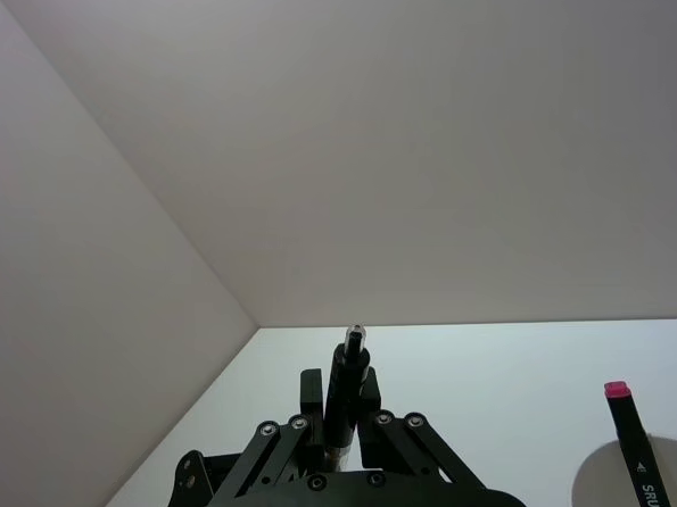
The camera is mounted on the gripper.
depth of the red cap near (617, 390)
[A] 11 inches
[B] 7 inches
[A]
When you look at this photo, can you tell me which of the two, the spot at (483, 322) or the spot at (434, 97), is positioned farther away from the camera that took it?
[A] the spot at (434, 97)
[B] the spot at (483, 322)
[B]
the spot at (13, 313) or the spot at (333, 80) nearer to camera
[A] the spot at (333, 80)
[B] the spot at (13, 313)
[A]
